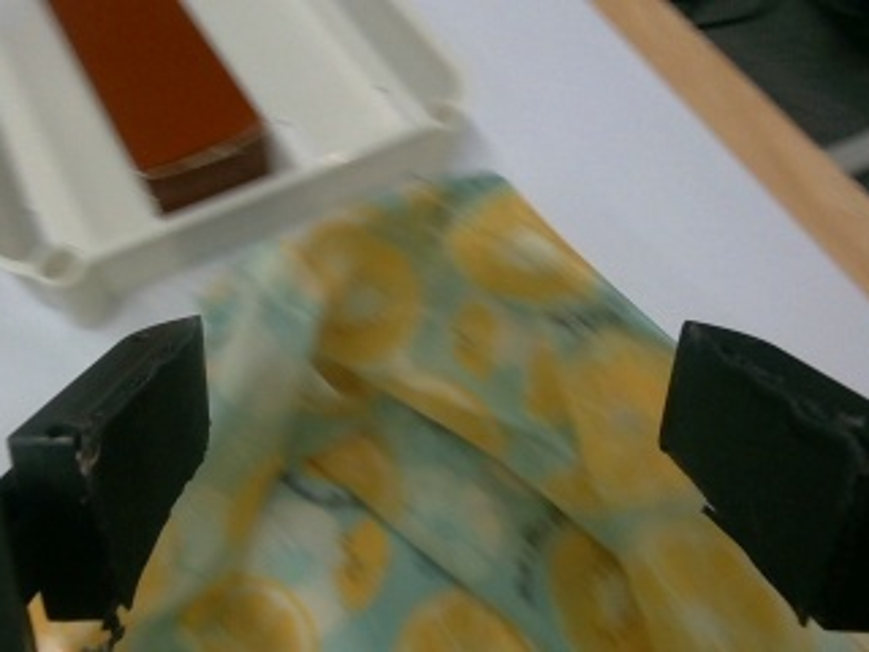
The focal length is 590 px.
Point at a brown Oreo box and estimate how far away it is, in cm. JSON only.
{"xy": [188, 123], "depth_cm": 20.6}
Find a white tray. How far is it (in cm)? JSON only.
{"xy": [346, 77], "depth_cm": 30.2}
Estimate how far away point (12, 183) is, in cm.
25.1
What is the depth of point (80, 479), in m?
0.062
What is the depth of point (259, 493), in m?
0.165
